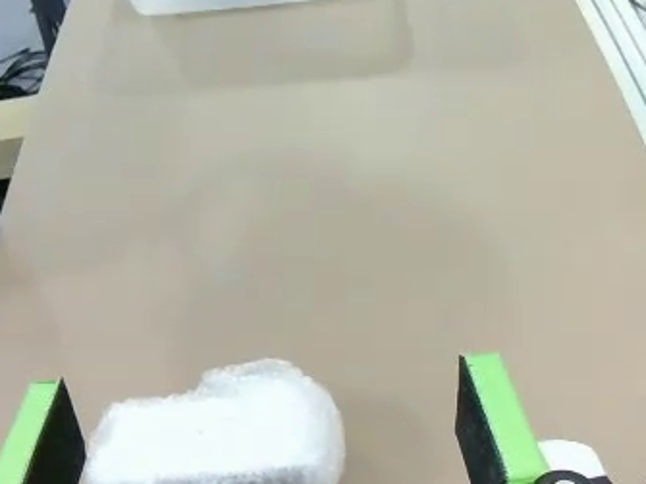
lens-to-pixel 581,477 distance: 101 millimetres
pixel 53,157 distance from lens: 638 millimetres
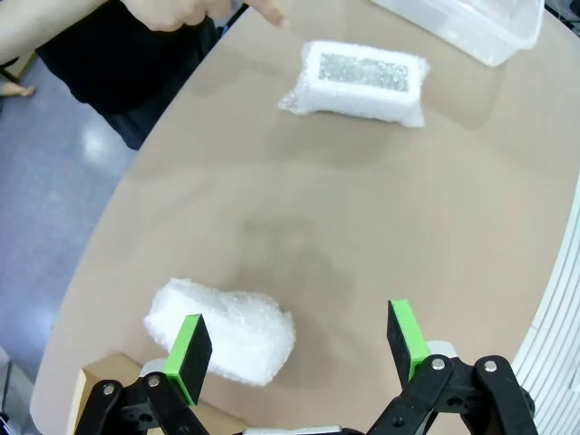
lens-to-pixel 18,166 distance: 1429 millimetres
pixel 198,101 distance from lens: 416 millimetres
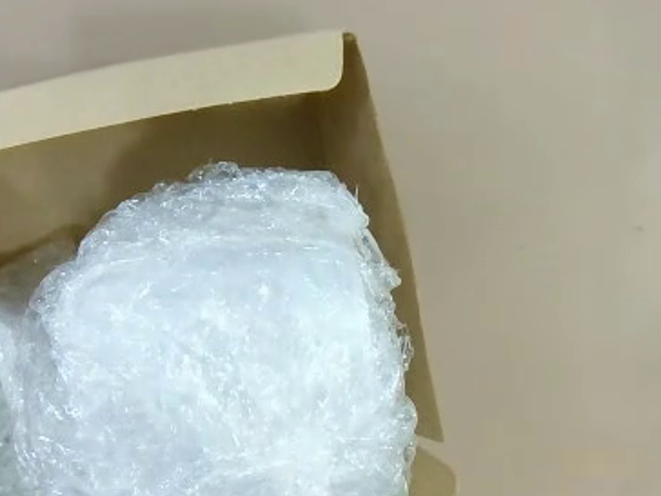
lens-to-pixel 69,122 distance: 135 millimetres
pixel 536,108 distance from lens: 244 millimetres
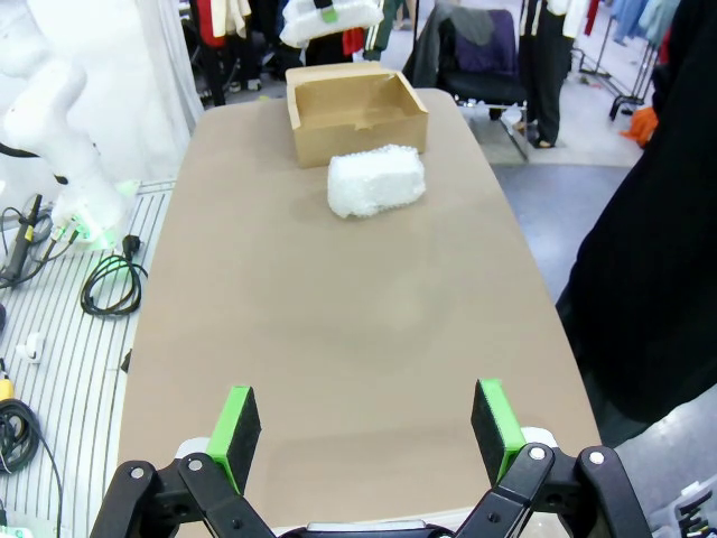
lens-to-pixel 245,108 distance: 880 millimetres
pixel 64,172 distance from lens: 676 millimetres
